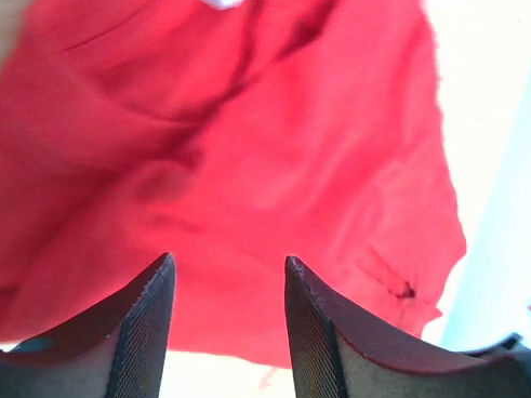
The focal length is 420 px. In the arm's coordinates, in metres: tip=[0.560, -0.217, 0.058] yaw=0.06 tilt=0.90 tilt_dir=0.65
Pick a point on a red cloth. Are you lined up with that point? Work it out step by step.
Red cloth: pixel (256, 133)
Going straight down, the gripper lands at: (162, 231)
Gap right in the picture ~ 0.052 m
Gap up in the picture ~ 0.033 m
Picture right, in the arm's axes = (cos(yaw), sin(yaw)) = (cos(0.06), sin(0.06)) = (0.998, 0.060)
Picture up, in the arm's axes = (-sin(yaw), cos(yaw)) = (-0.060, 0.998)
Move = gap right * picture right + gap up * picture up = 0.052 * (0.998, 0.060) + 0.033 * (-0.060, 0.998) = (0.050, 0.036) m
New position = tip + move = (0.560, -0.217) + (0.050, 0.036) = (0.610, -0.181) m
Distance to move = sqrt(0.050**2 + 0.036**2) = 0.062 m
Lined up (within 0.02 m)? 0.062 >= 0.02, so no
